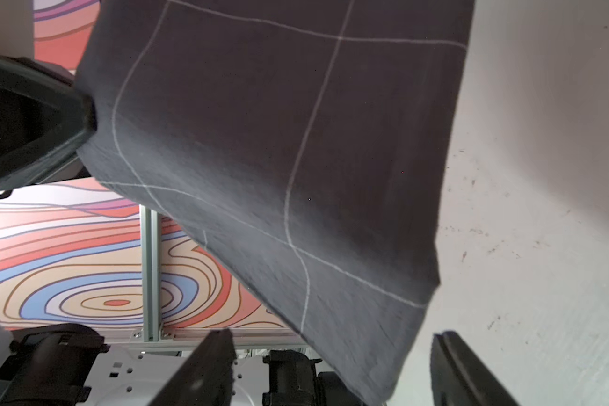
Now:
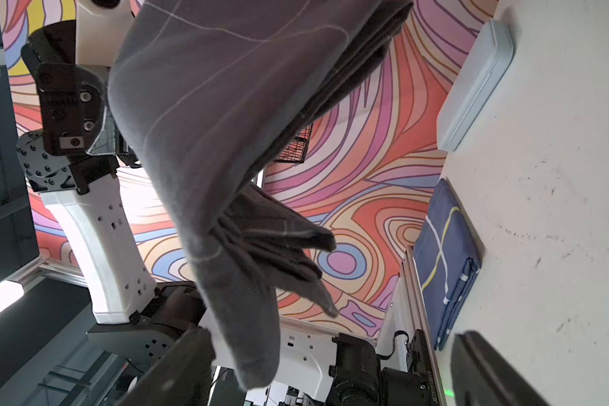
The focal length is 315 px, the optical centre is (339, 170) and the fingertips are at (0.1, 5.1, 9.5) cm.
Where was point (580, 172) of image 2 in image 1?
[499, 164]
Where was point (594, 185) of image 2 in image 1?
[514, 178]
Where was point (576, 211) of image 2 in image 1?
[498, 205]
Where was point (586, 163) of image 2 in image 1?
[504, 154]
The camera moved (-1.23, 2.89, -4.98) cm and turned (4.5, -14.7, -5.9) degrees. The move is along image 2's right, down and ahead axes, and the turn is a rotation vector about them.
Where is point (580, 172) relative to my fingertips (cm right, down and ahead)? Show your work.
Same point in image 1: (499, 164)
Lens distortion: small
Corrected for the turn = (499, 164) rotated by (-4.5, 14.7, 5.9) degrees = (618, 215)
Parallax in y = 215 - 172 = 43 px
Pixels from centre = 215 - 170 = 45 px
Depth = (focal length × move down - pixels from centre × move ahead) / parallax = (315 × 2.89 - 45 × (-4.98)) / 43 = (910.35 - (-224.1)) / 43 = 1134.45 / 43 = 26.4 cm
Right of the camera ≈ 20.4 cm
Down from the camera ≈ 0.1 cm
Offset = (right, down, depth) - fingertips = (20.4, 0.1, 26.4) - (0.1, 5.1, 9.5) = (20.3, -5.0, 16.9) cm
Would closing now pinch that exact spot? no
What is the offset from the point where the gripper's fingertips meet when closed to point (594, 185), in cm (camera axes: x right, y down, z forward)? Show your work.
Same point in image 1: (514, 178)
Lens distortion: small
Corrected for the turn = (514, 178) rotated by (-4.5, 14.7, 5.9) degrees = (639, 234)
Parallax in y = 234 - 185 = 49 px
Pixels from centre = 234 - 170 = 64 px
Depth = (focal length × move down - pixels from centre × move ahead) / parallax = (315 × 2.89 - 64 × (-4.98)) / 49 = (910.35 - (-318.72)) / 49 = 1229.07 / 49 = 25.1 cm
Right of the camera ≈ 20.5 cm
Down from the camera ≈ 1.1 cm
Offset = (right, down, depth) - fingertips = (20.5, 1.1, 25.1) - (0.1, 5.1, 9.5) = (20.4, -4.0, 15.6) cm
Would closing now pinch that exact spot? no
